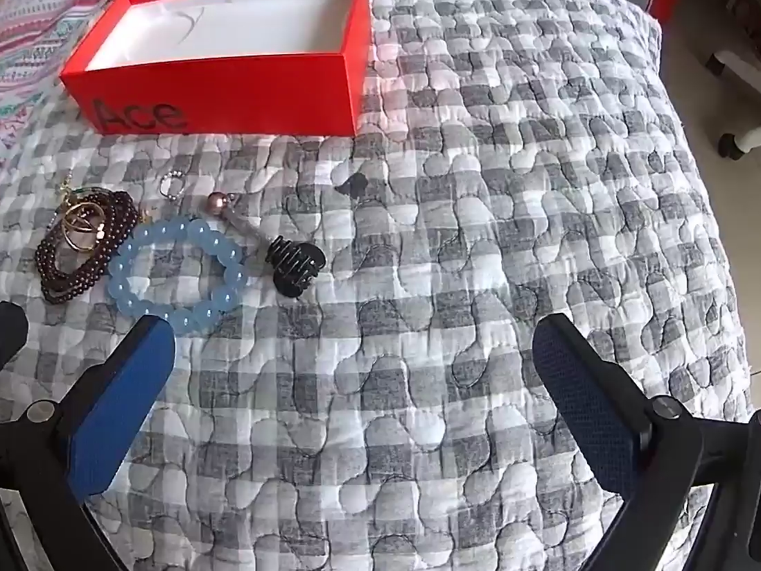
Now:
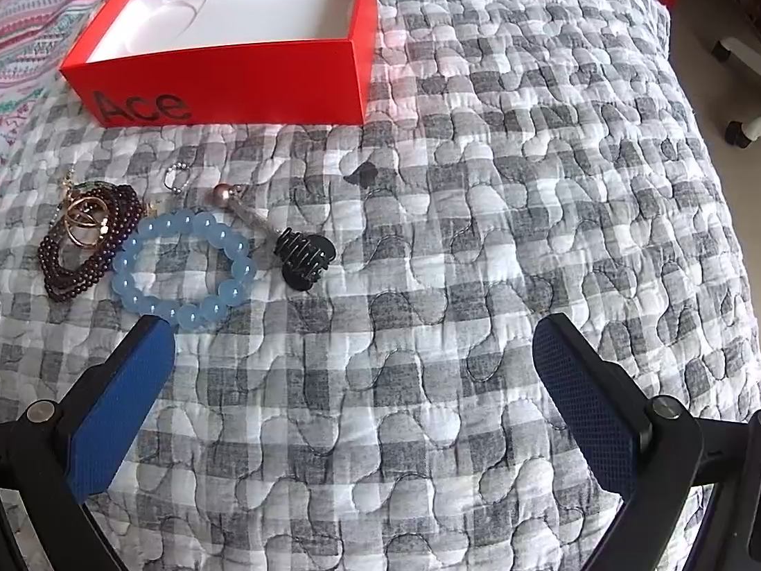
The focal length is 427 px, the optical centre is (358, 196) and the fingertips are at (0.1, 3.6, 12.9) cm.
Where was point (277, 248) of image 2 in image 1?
[269, 255]
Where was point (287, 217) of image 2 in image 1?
[279, 226]
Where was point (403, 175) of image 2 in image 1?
[392, 186]
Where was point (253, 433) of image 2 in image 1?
[243, 434]
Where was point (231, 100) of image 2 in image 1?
[227, 111]
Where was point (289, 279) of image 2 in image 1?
[280, 285]
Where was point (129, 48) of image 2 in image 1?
[127, 57]
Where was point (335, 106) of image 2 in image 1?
[327, 118]
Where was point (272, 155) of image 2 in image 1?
[266, 165]
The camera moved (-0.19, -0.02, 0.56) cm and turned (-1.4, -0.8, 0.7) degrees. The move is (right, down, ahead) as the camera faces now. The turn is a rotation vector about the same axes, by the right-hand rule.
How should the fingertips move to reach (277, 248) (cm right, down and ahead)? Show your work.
Match in image 1: (269, 255)
Lens distortion: small
Corrected for the turn = (269, 255) rotated by (1.4, 0.8, -0.7) degrees = (276, 245)
Shift in y = 245 − 248 = -3 px, too small to triangulate
Depth by eye ≈ 17.5 cm
Right of the camera = (x − centre x) × depth / focal length = (277 − 358) × 17.5 / 427 = -3.3 cm
Down from the camera = (y − centre y) × depth / focal length = (248 − 196) × 17.5 / 427 = 2.1 cm
From the fingertips = (right, down, depth) − fingertips = (-3.3, 2.1, 17.5) − (0.1, 3.6, 12.9) = (-3.4, -1.5, 4.6) cm
Would the fingertips close on that exact spot? no
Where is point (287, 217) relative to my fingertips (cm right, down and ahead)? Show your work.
Match in image 1: (279, 226)
Lens distortion: small
Corrected for the turn = (279, 226) rotated by (1.4, 0.8, -0.7) degrees = (286, 216)
Shift in x = 286 − 287 = -1 px, too small to triangulate
Depth by eye ≈ 19.9 cm
Right of the camera = (x − centre x) × depth / focal length = (287 − 358) × 19.9 / 427 = -3.3 cm
Down from the camera = (y − centre y) × depth / focal length = (217 − 196) × 19.9 / 427 = 1.0 cm
From the fingertips = (right, down, depth) − fingertips = (-3.3, 1.0, 19.9) − (0.1, 3.6, 12.9) = (-3.4, -2.6, 7.0) cm
Would the fingertips close on that exact spot? no
